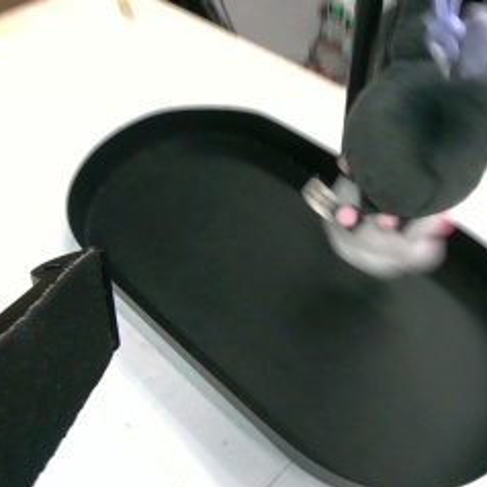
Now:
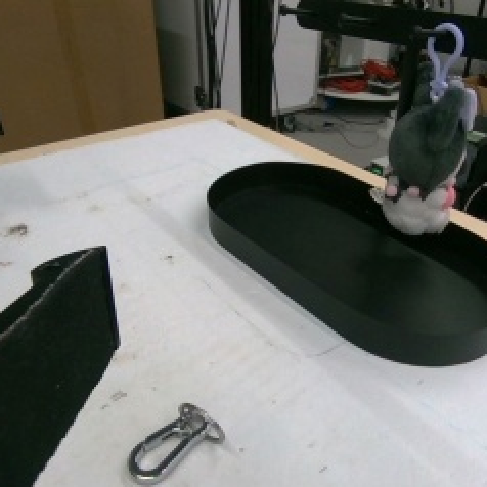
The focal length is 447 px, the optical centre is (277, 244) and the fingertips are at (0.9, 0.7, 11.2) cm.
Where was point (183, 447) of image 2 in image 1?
out of view
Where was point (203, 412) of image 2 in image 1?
out of view
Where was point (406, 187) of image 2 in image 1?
[373, 211]
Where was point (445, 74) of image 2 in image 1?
[455, 5]
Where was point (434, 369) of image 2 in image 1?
out of view
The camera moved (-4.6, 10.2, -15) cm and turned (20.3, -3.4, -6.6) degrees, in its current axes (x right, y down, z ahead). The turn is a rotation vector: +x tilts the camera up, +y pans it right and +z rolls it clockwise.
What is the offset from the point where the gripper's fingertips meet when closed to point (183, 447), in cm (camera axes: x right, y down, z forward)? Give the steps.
Match in image 1: out of view, so can't triangulate
Depth ≈ 23.4 cm
Right of the camera = (x − centre x) × depth ÷ focal length = (183 − 277) × 23.4 ÷ 447 = -4.9 cm
Down from the camera = (y − centre y) × depth ÷ focal length = (447 − 244) × 23.4 ÷ 447 = 10.6 cm
Offset = (right, down, depth) − fingertips = (-4.9, 10.6, 23.4) − (0.9, 0.7, 11.2) = (-5.8, 9.9, 12.2) cm
Between the fingers? no
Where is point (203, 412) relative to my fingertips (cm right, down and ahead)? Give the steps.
Match in image 1: out of view, so can't triangulate
Depth ≈ 25.2 cm
Right of the camera = (x − centre x) × depth ÷ focal length = (203 − 277) × 25.2 ÷ 447 = -4.2 cm
Down from the camera = (y − centre y) × depth ÷ focal length = (412 − 244) × 25.2 ÷ 447 = 9.5 cm
Offset = (right, down, depth) − fingertips = (-4.2, 9.5, 25.2) − (0.9, 0.7, 11.2) = (-5.1, 8.8, 14.0) cm
Between the fingers? no
